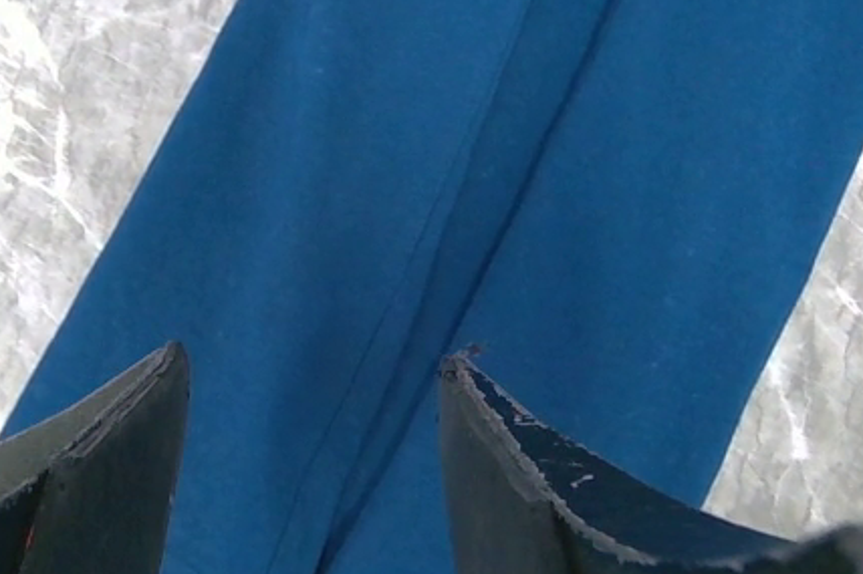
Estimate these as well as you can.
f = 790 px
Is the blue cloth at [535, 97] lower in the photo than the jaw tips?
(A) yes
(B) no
(B)

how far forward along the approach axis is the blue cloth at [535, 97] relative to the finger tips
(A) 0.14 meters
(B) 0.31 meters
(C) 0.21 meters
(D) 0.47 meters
(A)

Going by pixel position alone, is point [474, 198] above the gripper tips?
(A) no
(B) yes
(B)

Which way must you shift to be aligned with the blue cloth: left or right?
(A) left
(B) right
(B)

